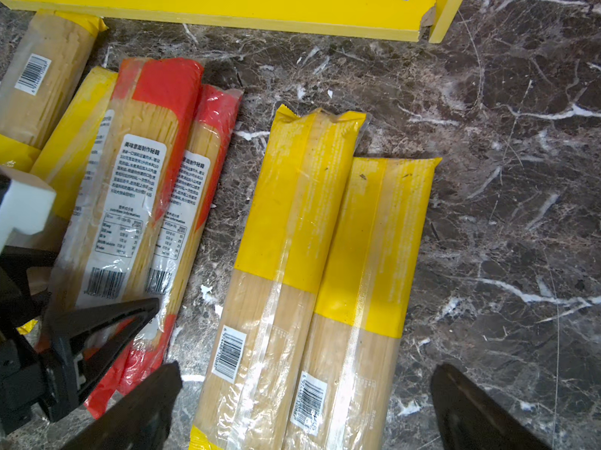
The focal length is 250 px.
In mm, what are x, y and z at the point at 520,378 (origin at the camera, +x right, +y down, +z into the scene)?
(189, 123, 211)

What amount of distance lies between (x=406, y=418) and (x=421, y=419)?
1.2 centimetres

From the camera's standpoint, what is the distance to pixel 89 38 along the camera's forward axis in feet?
0.920

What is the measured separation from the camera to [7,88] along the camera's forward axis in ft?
0.875

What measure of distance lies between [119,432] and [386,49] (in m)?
0.329

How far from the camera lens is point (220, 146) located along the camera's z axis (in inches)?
9.70

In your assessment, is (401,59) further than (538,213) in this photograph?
Yes

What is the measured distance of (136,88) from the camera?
21.9 centimetres

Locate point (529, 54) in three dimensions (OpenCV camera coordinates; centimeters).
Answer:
(22.8, -15.8, 25.2)

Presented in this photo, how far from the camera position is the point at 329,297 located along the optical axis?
21.0 centimetres

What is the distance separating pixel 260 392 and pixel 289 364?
0.031 m

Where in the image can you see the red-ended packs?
(142, 186)

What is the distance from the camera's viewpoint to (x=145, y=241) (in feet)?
0.696

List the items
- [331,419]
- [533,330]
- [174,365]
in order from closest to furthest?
1. [174,365]
2. [331,419]
3. [533,330]

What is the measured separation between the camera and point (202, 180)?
0.783ft

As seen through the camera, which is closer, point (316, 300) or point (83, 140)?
point (316, 300)

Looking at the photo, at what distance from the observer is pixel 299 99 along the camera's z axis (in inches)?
10.56

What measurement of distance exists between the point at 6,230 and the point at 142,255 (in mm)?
80
